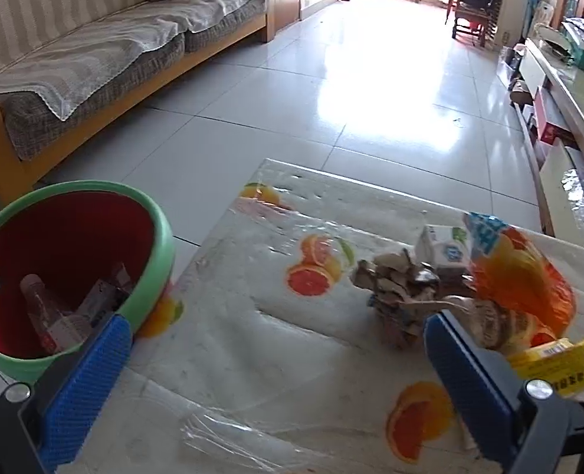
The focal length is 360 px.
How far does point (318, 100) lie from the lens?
1.51 metres

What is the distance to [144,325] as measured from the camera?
286 millimetres

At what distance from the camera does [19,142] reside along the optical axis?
77.1 cm

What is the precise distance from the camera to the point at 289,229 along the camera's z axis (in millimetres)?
373

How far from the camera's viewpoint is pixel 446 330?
0.10 meters

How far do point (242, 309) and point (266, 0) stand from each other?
2.04 metres

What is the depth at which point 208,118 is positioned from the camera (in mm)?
1375

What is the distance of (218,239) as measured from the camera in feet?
1.18

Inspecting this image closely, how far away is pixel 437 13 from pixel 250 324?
417.9 cm

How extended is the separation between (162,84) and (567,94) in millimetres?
1510

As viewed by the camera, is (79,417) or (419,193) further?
(419,193)

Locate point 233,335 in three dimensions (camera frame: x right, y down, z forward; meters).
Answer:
(-0.048, 0.082, 0.289)

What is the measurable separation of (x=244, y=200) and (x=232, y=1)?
162.1 centimetres

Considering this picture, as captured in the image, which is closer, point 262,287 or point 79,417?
point 79,417

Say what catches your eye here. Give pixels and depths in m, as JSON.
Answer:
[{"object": "fruit-print plastic table cover", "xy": [223, 314], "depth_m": 0.302}]

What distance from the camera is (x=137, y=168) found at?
1.14 m

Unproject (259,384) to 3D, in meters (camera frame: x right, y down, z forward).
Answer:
(-0.024, 0.114, 0.262)

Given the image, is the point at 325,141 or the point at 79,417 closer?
the point at 79,417
